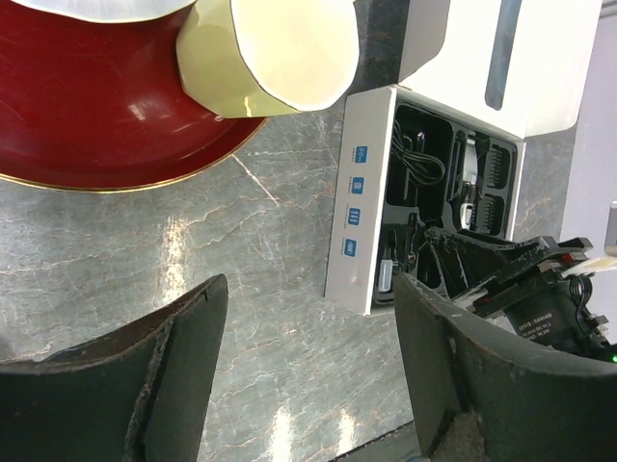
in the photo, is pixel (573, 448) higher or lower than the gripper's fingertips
lower
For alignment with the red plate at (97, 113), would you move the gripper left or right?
left
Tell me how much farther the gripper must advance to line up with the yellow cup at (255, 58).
around 10.0 cm
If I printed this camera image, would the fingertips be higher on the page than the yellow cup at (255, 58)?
nope
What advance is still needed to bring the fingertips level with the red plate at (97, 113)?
around 13.2 cm
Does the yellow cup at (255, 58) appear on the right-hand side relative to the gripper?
nope
